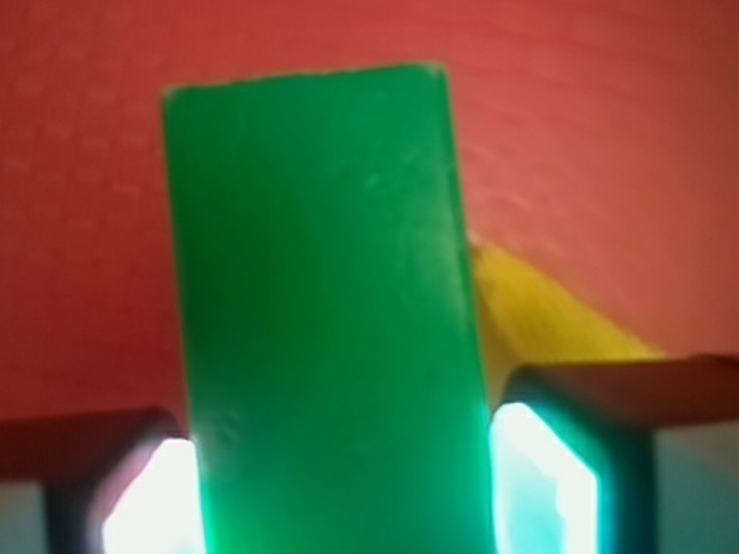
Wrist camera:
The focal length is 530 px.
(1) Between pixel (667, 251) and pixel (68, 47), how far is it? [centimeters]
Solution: 12.6 cm
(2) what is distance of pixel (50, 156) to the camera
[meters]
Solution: 0.101 m
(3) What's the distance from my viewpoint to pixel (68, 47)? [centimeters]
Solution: 10.0 cm
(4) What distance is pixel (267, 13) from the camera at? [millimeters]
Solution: 100 mm
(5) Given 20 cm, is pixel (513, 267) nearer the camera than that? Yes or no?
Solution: Yes
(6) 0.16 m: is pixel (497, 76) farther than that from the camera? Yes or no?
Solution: No
